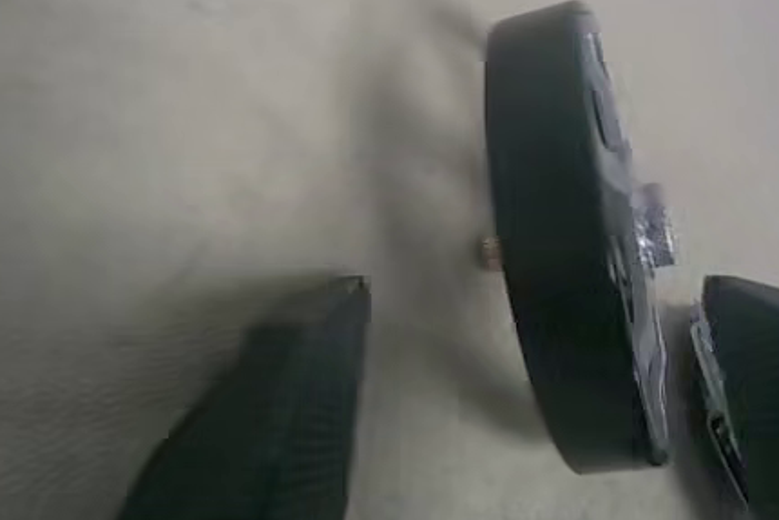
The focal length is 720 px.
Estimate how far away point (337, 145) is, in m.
0.110
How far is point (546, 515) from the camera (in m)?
0.129
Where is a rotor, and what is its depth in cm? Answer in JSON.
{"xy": [577, 238], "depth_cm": 9.2}
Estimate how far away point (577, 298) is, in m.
0.092
